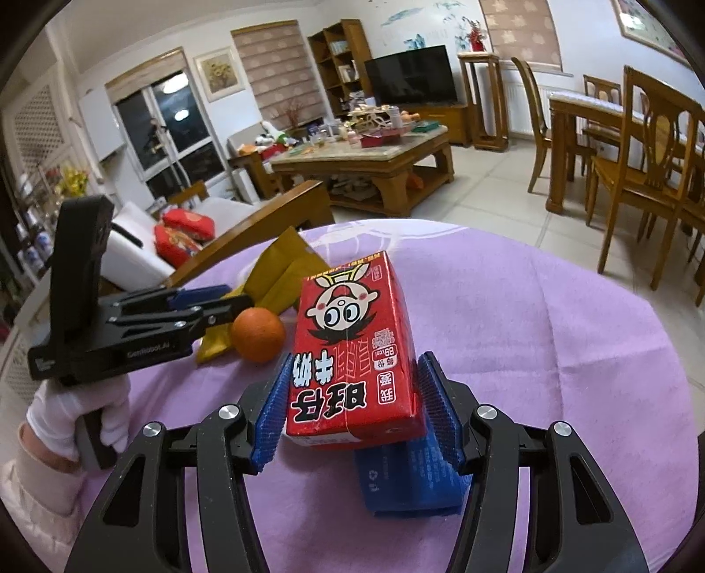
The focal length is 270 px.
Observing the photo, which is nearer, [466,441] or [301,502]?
[466,441]

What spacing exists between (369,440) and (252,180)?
11.138ft

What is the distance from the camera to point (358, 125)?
1.966m

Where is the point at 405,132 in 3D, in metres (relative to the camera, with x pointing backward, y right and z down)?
(-1.675, 0.370, -1.163)

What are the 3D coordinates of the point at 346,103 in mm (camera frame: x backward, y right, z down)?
(-3583, -119, -3083)

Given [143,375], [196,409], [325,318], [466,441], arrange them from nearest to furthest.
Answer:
[466,441] → [325,318] → [196,409] → [143,375]

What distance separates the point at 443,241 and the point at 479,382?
0.442 ft

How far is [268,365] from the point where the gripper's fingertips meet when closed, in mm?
97

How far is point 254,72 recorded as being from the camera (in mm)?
2723

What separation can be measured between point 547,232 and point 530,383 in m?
1.676

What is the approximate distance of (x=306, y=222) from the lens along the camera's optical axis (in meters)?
1.012

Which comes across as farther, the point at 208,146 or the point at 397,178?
the point at 208,146

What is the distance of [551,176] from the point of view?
1.316 metres

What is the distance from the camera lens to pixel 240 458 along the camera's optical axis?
0.060 meters

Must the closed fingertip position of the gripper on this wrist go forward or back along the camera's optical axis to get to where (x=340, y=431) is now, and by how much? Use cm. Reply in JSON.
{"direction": "back", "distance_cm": 4.5}

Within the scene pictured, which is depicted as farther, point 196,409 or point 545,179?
point 545,179

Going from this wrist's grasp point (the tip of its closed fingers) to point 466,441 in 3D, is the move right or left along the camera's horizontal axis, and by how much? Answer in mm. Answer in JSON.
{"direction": "right", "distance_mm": 31}

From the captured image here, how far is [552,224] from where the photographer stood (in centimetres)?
137.0

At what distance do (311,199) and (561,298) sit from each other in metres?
0.948

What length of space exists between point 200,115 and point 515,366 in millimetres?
4089

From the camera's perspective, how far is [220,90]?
2.575m

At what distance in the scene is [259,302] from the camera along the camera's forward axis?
0.210 meters

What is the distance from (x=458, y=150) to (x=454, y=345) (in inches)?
127.25

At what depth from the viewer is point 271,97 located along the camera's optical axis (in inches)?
121.58

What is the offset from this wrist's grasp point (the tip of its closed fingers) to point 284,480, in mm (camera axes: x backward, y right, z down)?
(-2, -42, 72)

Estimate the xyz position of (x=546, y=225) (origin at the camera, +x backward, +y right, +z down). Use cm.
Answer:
(-137.7, 122.4, -45.0)

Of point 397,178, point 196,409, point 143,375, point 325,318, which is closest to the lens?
point 325,318
